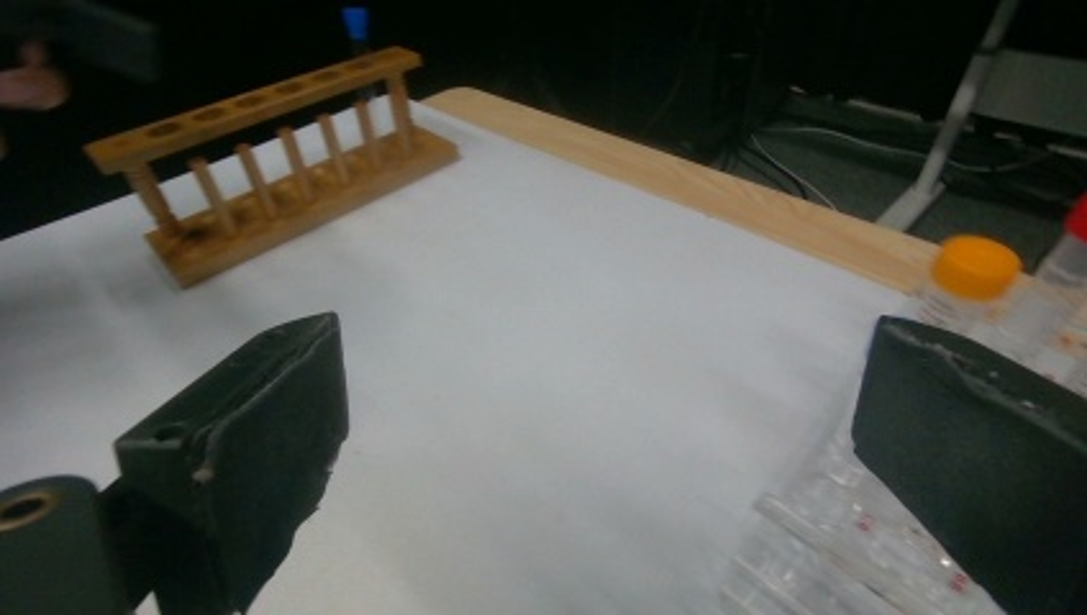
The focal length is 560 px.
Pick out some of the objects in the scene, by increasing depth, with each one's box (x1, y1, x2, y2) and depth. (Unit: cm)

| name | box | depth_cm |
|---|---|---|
| clear bottle with orange cap | [913, 236, 1023, 336] | 16.8 |
| clear bottle with red cap | [987, 192, 1087, 366] | 20.2 |
| wooden test tube rack | [85, 49, 459, 287] | 38.9 |

